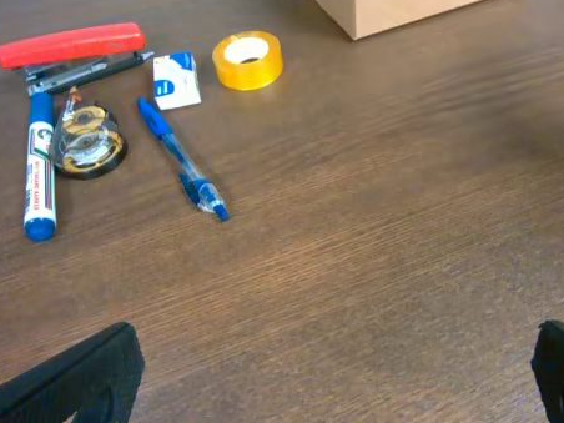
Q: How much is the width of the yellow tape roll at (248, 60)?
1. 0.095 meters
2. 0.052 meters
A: 2
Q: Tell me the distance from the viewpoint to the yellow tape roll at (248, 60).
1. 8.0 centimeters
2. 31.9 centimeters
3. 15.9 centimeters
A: 2
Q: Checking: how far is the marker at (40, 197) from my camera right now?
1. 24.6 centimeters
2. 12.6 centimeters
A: 1
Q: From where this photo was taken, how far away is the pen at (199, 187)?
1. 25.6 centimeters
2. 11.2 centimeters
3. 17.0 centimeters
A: 1
